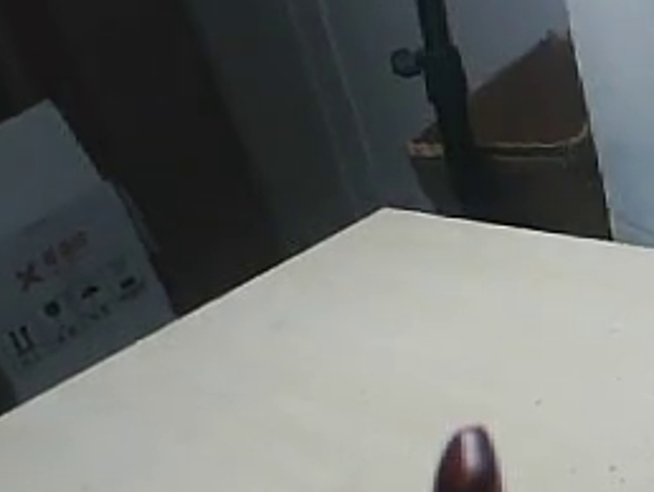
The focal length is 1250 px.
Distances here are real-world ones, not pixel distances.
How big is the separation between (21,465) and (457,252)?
0.250 m

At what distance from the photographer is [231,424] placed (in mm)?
573

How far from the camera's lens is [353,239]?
75.2 cm

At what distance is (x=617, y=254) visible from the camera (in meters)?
0.617

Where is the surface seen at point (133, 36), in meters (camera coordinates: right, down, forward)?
(-0.239, -0.260, 1.608)

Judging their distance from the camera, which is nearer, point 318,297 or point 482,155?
point 318,297

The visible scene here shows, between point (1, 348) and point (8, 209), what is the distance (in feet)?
0.476

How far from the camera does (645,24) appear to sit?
700 millimetres

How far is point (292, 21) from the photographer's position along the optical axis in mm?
1492

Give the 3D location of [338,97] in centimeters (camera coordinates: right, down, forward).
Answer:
(1.4, -17.5, 148.5)

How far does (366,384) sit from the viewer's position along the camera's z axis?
569 millimetres

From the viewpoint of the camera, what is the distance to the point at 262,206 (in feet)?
5.640

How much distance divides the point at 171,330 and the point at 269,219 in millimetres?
1019

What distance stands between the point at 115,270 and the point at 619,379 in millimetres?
982

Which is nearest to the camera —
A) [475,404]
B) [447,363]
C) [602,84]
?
[475,404]

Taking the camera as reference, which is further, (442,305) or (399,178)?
(399,178)

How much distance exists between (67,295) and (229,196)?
0.362m

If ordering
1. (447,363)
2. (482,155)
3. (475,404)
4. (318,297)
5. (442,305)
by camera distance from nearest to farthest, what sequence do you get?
(475,404) → (447,363) → (442,305) → (318,297) → (482,155)

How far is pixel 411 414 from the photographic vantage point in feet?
1.733

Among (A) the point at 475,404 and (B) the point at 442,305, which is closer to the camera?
(A) the point at 475,404

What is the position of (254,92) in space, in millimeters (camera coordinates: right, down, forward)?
(-91, -196, 1622)

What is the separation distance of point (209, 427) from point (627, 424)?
20.1cm

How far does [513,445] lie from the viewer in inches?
18.86
